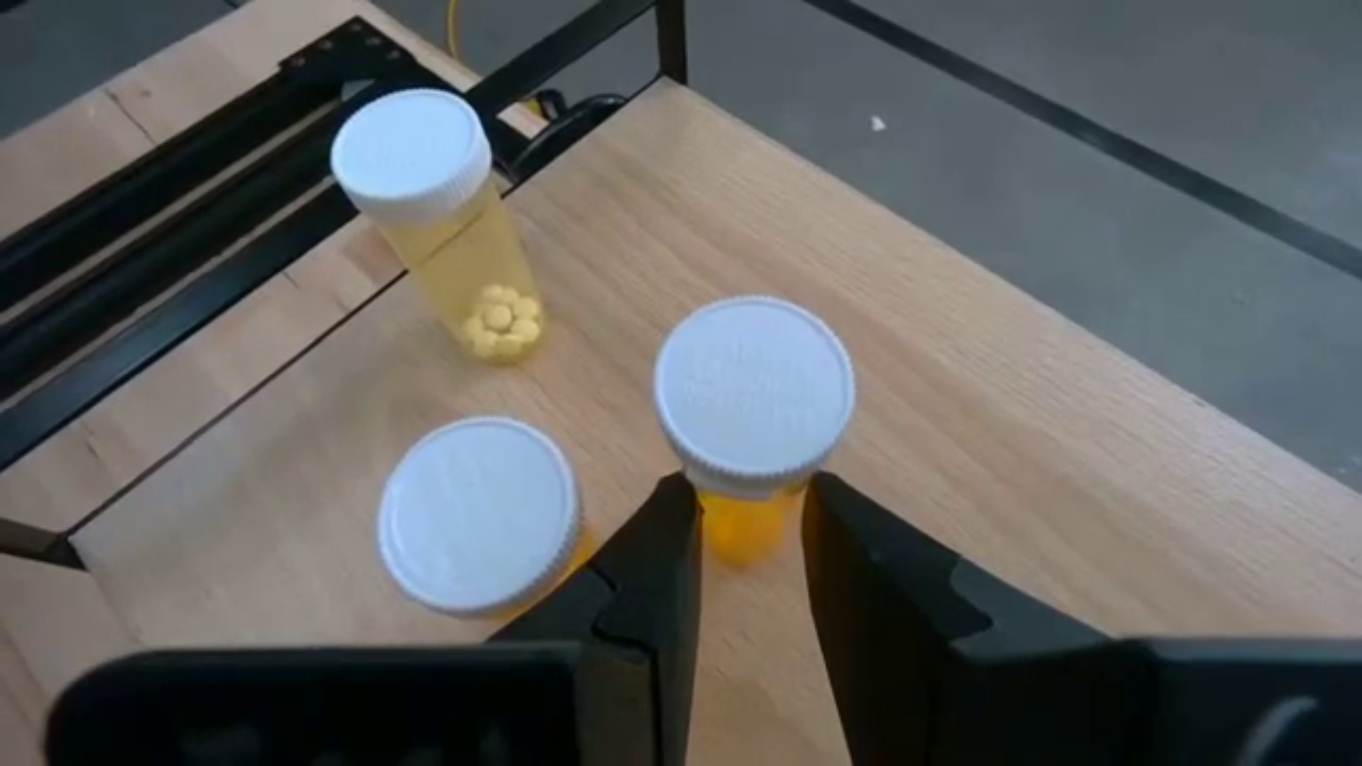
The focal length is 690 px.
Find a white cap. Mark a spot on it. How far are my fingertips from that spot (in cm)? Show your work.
Where the fingertips would meet: at (762, 500), depth ≈ 10.9 cm
White cap: at (754, 379), depth ≈ 8.6 cm
Forward = object depth - fingertip depth = 8.6 - 10.9 = -2.3 cm
Right of the fingertips ≈ -0.3 cm
Down from the fingertips ≈ -1.9 cm
Distance = √(forward² + right² + down²) = √((-2.3)² + (-0.3)² + (-1.9)²) = 3.0 cm
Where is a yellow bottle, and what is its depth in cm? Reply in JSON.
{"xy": [409, 150], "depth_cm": 12.0}
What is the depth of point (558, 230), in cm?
18.8
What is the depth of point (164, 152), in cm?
39.1
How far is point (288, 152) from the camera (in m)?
0.39
